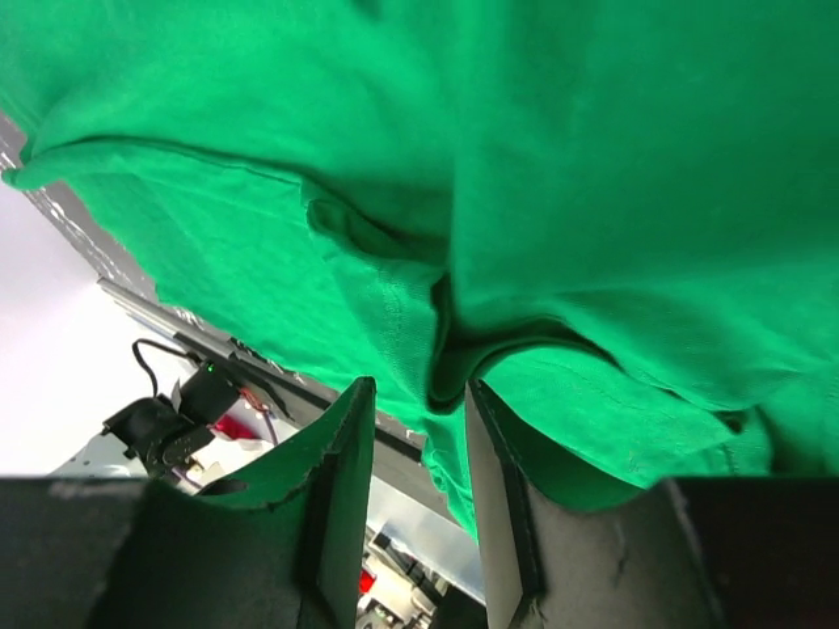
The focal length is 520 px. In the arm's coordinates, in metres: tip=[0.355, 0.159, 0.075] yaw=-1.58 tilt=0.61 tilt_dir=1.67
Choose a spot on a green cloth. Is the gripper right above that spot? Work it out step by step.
Green cloth: pixel (566, 202)
Spot straight below the gripper: (468, 323)
Offset right in the picture ≈ 0.018 m
Offset up in the picture ≈ 0.048 m
Picture right, in the arm's axes = (cos(yaw), sin(yaw)) = (cos(-1.58), sin(-1.58)) = (-0.009, -1.000)
Picture up, in the arm's axes = (-sin(yaw), cos(yaw)) = (1.000, -0.009)
Move = offset right × picture right + offset up × picture up = 0.018 × (-0.009, -1.000) + 0.048 × (1.000, -0.009) = (0.048, -0.018) m
New position = tip + move = (0.355, 0.159) + (0.048, -0.018) = (0.403, 0.141) m
Length of the move = √(0.048² + (-0.018)²) = 0.051 m
Lined up (within 0.02 m)? 0.051 ≥ 0.02, so no
